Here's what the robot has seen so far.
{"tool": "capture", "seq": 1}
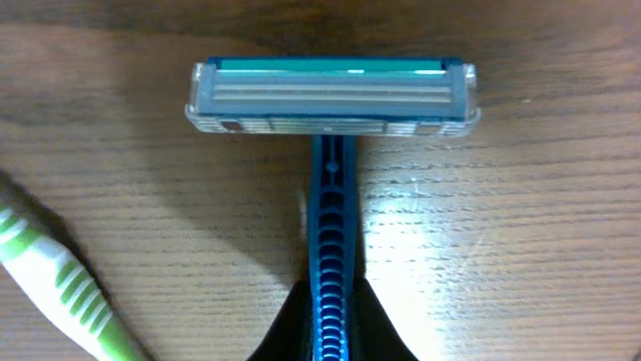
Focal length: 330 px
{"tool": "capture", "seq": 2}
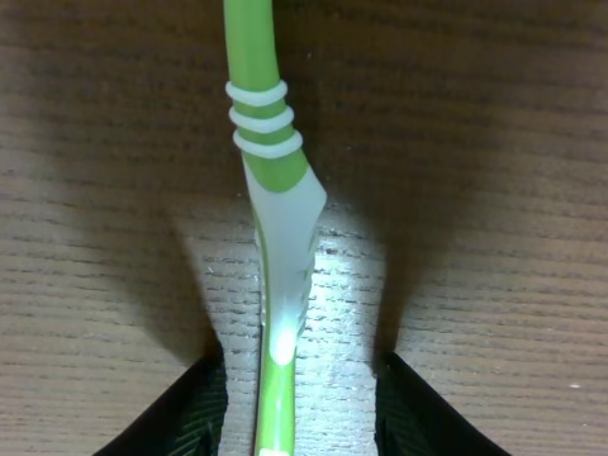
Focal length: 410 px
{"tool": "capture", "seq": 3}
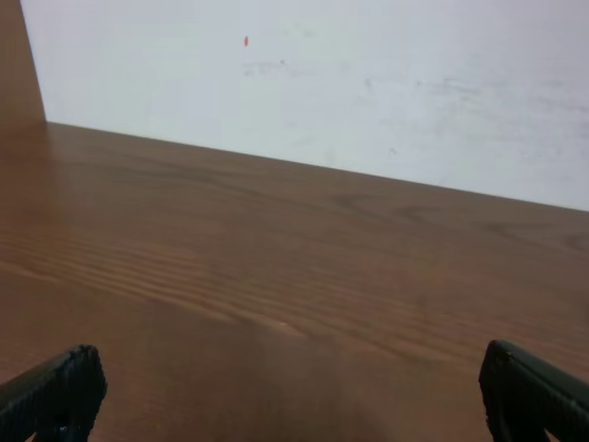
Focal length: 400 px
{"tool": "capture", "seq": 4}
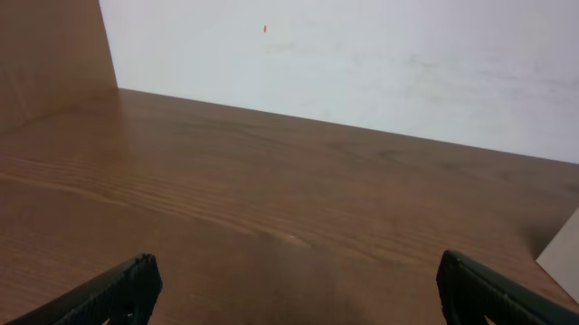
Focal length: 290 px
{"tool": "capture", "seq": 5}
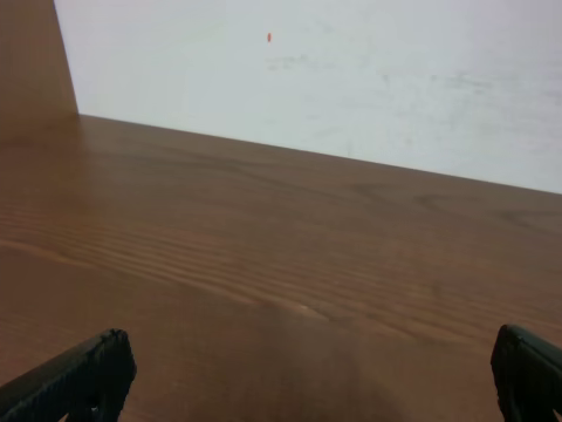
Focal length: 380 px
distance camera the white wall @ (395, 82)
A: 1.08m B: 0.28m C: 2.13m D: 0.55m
D
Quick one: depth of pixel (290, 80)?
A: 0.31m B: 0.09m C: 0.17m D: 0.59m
D
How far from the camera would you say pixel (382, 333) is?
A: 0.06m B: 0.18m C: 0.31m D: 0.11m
C
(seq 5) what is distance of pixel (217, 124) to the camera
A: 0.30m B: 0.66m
B
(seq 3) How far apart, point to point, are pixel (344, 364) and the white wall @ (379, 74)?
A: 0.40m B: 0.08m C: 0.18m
A
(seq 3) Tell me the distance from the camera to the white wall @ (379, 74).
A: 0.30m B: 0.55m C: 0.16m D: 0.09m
B
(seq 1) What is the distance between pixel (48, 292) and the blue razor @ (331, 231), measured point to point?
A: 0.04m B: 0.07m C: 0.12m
B
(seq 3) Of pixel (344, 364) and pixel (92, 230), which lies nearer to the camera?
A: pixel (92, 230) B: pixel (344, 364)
B
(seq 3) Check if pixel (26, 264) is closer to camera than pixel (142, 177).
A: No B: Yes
B
